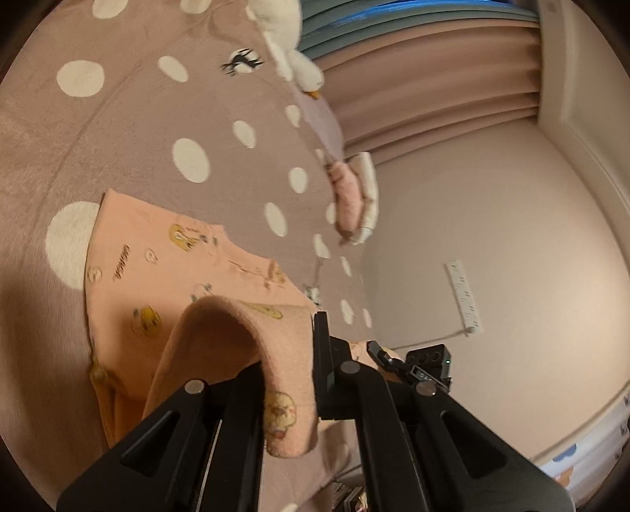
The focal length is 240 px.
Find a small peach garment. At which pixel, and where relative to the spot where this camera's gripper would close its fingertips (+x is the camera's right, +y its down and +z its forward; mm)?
(165, 283), offset (-131, -11, 52)

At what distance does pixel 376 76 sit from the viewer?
1.04 meters

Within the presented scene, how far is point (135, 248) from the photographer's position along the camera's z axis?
6.39 inches

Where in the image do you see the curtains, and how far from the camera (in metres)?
(425, 95), 1.135 metres

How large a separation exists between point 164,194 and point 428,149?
177.2 cm

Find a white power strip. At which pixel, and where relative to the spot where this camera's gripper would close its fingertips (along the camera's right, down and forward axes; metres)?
[464, 296], offset (0.784, 0.170, 0.943)

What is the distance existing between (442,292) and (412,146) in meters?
1.04

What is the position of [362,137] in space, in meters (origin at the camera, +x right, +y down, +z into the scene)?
(0.314, -0.783, 1.422)

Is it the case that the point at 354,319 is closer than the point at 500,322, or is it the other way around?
the point at 354,319

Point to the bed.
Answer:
[118,130]

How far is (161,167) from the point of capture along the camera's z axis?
0.21 m

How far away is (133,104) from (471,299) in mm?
1403

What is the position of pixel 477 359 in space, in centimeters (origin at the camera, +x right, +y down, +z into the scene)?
(81.4, 51.1, 92.6)

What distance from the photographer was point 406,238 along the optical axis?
1.34 meters

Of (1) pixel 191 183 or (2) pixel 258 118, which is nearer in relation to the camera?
(1) pixel 191 183

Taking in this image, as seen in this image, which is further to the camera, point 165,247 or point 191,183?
point 191,183

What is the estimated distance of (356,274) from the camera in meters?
0.87

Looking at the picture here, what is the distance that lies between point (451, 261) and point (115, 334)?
1.38 meters

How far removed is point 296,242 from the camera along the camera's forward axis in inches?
19.24

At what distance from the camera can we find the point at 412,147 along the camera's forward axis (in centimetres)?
150.1

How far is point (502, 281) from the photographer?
3.282 feet
